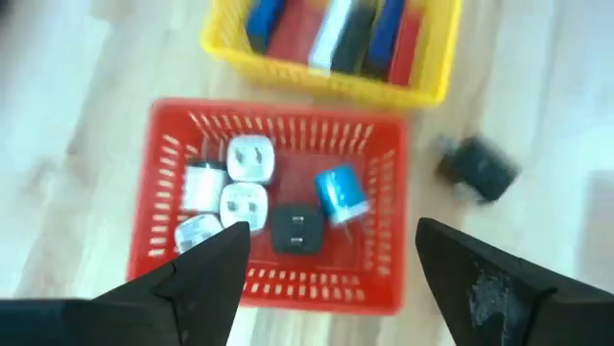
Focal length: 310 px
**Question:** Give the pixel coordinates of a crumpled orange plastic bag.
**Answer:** No crumpled orange plastic bag in view, so I can't say.

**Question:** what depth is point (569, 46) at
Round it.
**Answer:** The camera is separated from point (569, 46) by 0.25 meters.

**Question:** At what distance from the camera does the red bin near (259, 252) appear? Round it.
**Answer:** From the viewpoint of this photo, the red bin near (259, 252) is 0.22 meters away.

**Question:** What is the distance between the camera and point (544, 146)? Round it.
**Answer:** Point (544, 146) appears at a camera distance of 0.24 meters.

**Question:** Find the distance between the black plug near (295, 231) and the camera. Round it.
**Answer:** The camera sees the black plug near (295, 231) at a depth of 0.19 meters.

